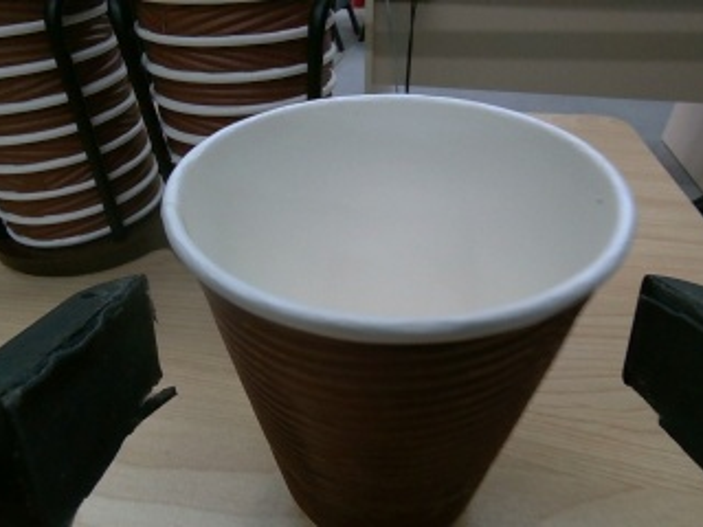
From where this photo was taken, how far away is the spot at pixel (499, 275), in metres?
0.133 metres.
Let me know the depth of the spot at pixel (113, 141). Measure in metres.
0.231 metres.
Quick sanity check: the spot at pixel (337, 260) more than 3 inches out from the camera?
Yes.
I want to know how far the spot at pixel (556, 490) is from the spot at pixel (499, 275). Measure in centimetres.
7.6 centimetres.
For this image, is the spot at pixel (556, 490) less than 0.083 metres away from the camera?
No.
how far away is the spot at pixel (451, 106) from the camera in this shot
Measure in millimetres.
134 millimetres.
